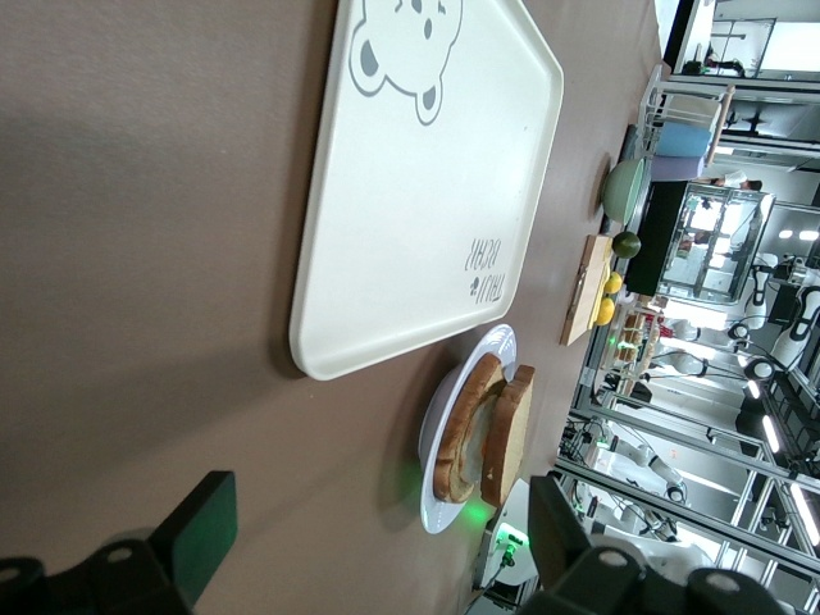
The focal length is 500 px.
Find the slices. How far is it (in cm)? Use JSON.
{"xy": [508, 437], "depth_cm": 43.3}
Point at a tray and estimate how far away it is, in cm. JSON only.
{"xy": [423, 192], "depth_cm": 34.1}
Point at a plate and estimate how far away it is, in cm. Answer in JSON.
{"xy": [438, 514], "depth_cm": 48.1}
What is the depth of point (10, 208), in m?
0.139
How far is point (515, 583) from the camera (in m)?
0.943
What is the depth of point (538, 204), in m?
0.608
